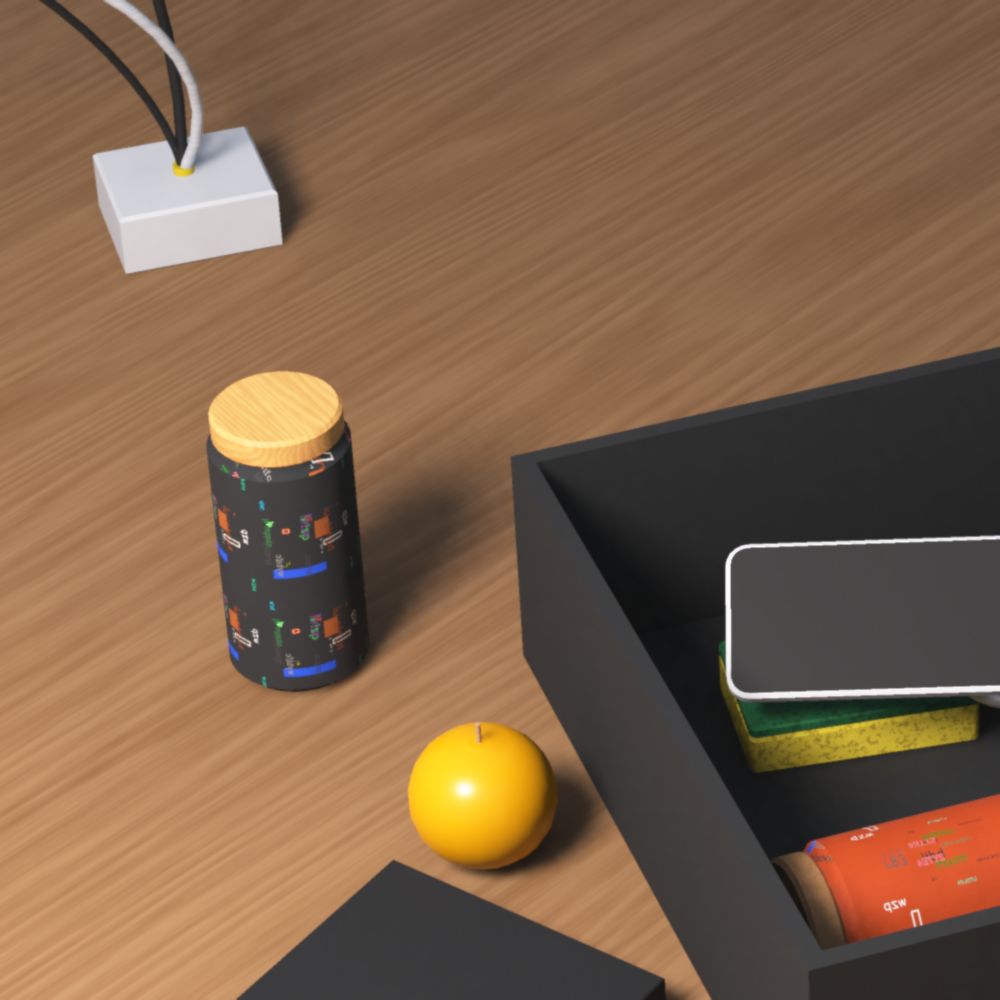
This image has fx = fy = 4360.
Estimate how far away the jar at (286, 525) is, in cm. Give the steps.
True size ≈ 15.9 cm
Edges: (271, 372), (303, 690)
Size in the image = √((303 − 271)² + (690 − 372)²) = 320 px
Distance from the camera = focal length × true size / size in the image = 4360 × 15.9 / 320 = 216.6 cm
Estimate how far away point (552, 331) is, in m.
2.41
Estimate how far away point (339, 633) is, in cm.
213.4
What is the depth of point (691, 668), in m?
2.15
